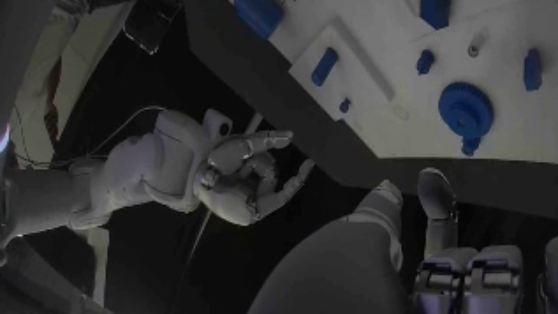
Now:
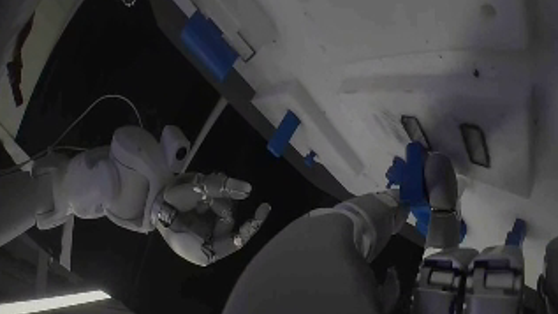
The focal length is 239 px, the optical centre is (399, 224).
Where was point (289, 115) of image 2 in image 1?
[328, 53]
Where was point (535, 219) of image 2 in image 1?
[543, 38]
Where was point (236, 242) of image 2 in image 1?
[280, 198]
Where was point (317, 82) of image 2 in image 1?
[355, 4]
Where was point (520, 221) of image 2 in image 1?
[532, 48]
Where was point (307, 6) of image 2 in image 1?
out of view
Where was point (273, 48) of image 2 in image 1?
out of view
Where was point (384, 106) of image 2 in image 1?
out of view
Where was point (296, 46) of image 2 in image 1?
out of view
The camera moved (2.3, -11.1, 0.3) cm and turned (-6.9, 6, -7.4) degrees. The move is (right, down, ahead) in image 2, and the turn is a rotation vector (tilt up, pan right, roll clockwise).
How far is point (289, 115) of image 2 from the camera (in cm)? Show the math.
Match in image 1: (328, 53)
Lens distortion: too large to triangulate
Depth by eye ≈ 20.3 cm
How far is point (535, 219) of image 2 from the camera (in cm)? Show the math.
Match in image 1: (543, 38)
Lens distortion: too large to triangulate
Depth by eye ≈ 13.3 cm
